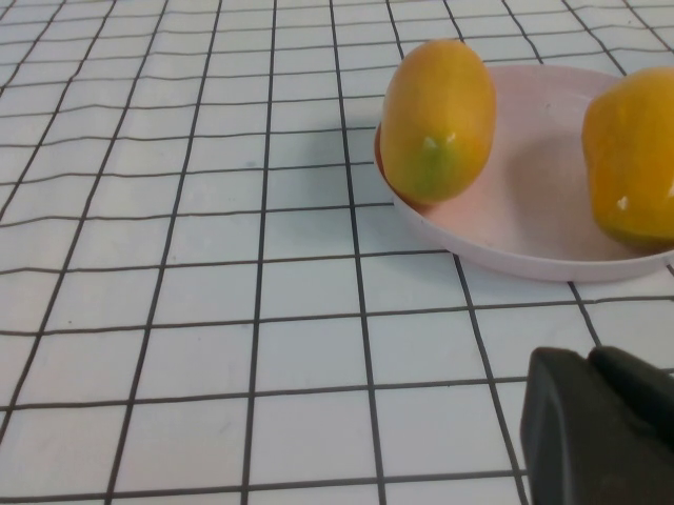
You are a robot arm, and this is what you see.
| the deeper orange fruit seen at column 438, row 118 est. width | 5.5 cm |
